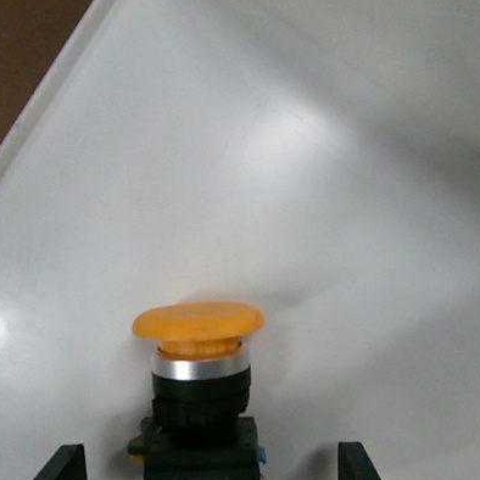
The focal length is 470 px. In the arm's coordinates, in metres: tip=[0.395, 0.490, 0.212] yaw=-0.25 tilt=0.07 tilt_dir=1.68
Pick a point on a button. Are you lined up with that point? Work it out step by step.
Button: pixel (199, 402)
Spot straight below the gripper: (211, 454)
Error right in the image ≈ 0.000 m
Error up in the image ≈ 0.029 m
Image right, in the arm's axes = (cos(yaw), sin(yaw)) = (cos(-0.25), sin(-0.25)) = (0.969, -0.247)
Image up, in the arm's axes = (-sin(yaw), cos(yaw)) = (0.247, 0.969)
Move = error right × image right + error up × image up = 0.000 × (0.969, -0.247) + 0.029 × (0.247, 0.969) = (0.007, 0.028) m
Goal = tip + move = (0.395, 0.490) + (0.007, 0.028) = (0.402, 0.518) m
Distance to move = √(0.007² + 0.028²) = 0.029 m
Lined up (within 0.02 m)? 0.029 ≥ 0.02, so no
